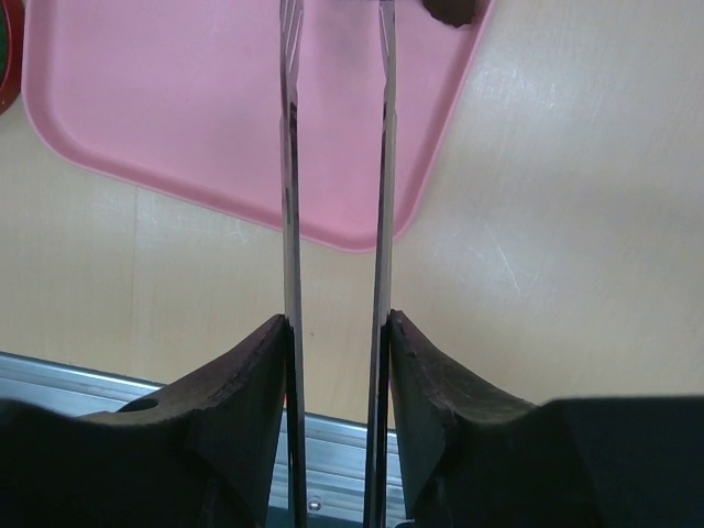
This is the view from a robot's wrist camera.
Which of the surface at (105, 244) and the surface at (330, 39) is at the front, depth-wise?
the surface at (330, 39)
How far is the surface at (427, 287) from me, looking through this camera?
27 cm
Check: the surface at (277, 358) nearer than 20 cm to camera? Yes or no?
yes
depth from camera for the surface at (484, 133)
24 cm
From where this photo was taken, how far away is the surface at (584, 221)?
26 cm
